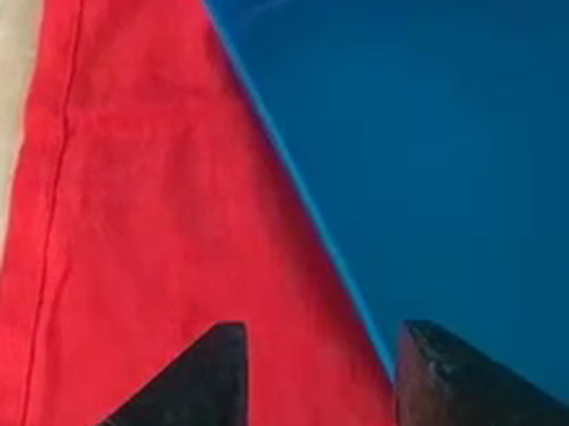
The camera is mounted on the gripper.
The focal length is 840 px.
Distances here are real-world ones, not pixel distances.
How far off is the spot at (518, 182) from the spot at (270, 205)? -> approximately 7.3 centimeters
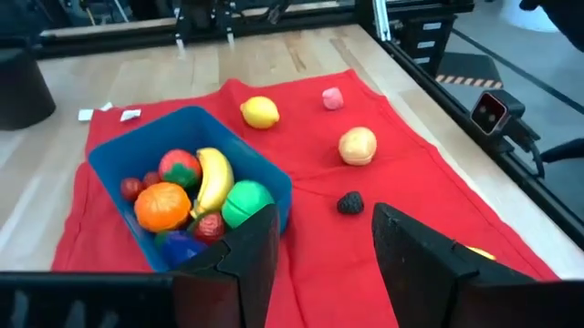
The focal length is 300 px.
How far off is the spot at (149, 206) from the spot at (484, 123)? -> approximately 40.5 centimeters
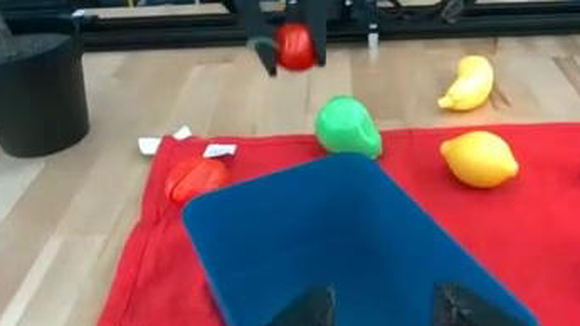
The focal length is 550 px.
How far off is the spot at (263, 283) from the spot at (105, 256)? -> approximately 12.1 centimeters
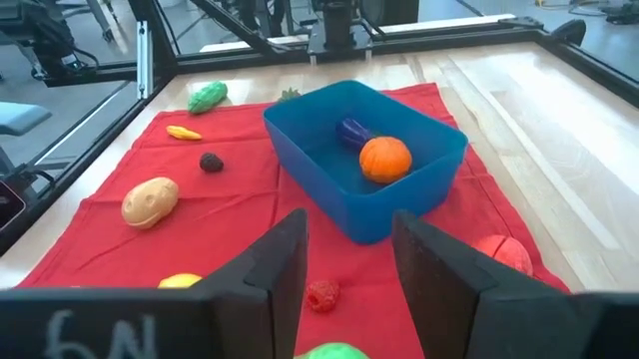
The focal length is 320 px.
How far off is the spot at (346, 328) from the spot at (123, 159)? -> approximately 38.3 centimeters
